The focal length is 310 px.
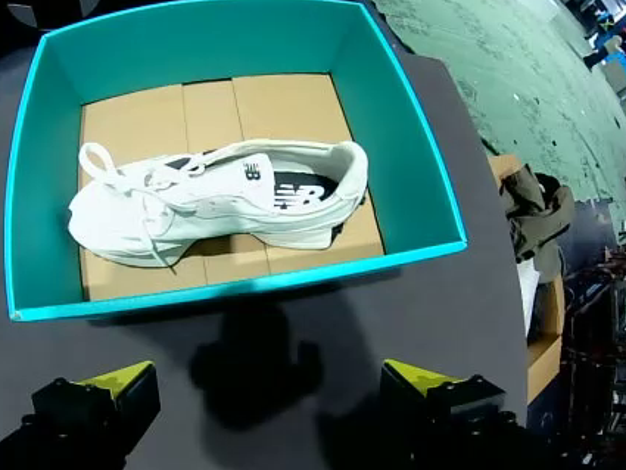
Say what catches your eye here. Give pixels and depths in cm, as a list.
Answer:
- boxed white sneaker (218,198): 23.5 cm

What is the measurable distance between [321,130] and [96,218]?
28.6 centimetres

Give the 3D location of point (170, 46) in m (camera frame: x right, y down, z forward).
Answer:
(-0.155, -0.224, 0.287)

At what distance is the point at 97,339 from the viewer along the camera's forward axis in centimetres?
26.4

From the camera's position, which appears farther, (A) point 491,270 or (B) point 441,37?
(B) point 441,37

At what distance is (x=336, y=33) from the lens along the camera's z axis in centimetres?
34.1

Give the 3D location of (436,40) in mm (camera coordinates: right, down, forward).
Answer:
(899, -1339, 1742)

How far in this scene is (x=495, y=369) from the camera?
397 mm

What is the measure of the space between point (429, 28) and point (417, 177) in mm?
2181

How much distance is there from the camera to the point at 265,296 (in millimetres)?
327

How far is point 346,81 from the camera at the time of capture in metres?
0.380

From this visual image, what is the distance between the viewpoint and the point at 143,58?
0.286m

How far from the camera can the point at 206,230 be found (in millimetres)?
251

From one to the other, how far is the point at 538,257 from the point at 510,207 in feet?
0.698

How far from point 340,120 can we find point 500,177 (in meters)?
0.897

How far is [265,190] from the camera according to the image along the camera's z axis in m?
0.245

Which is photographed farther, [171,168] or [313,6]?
[313,6]

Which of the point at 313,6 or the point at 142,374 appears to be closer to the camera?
the point at 142,374
